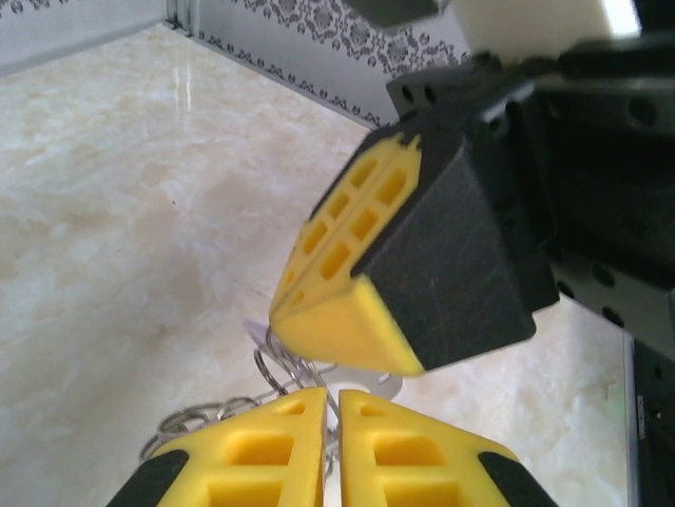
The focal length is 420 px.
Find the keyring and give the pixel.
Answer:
[277, 362]

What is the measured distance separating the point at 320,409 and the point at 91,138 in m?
0.441

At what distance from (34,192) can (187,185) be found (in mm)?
128

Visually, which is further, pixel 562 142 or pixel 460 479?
pixel 562 142

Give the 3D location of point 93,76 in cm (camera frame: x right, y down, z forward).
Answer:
(-28.2, -21.4, 48.7)

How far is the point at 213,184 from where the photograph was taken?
0.418 metres

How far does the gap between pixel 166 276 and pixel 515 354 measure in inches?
12.14

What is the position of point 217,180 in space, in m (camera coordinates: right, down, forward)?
(-0.115, -0.078, 0.423)

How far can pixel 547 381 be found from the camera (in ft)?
1.171

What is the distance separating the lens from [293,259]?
5.06 inches

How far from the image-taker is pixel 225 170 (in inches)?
17.15

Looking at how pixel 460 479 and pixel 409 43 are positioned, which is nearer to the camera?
pixel 460 479

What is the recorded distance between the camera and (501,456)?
63mm

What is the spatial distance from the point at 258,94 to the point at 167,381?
0.400 metres

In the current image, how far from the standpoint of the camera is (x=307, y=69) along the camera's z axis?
64.6 centimetres

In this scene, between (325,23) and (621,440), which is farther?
(325,23)

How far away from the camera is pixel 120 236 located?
35.1cm

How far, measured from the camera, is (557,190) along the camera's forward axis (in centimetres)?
10.3
